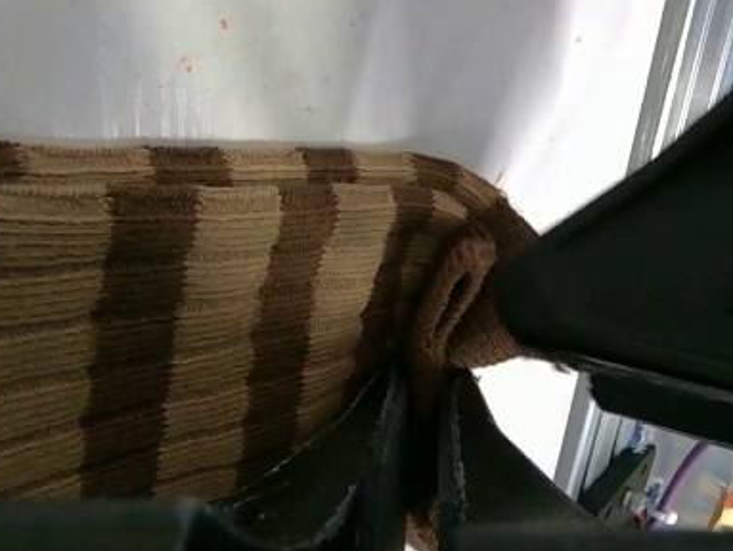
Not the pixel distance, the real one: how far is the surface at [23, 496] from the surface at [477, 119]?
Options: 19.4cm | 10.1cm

10.1cm

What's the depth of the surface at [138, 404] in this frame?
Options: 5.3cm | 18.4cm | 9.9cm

9.9cm

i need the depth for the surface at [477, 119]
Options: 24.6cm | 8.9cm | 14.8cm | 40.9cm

14.8cm

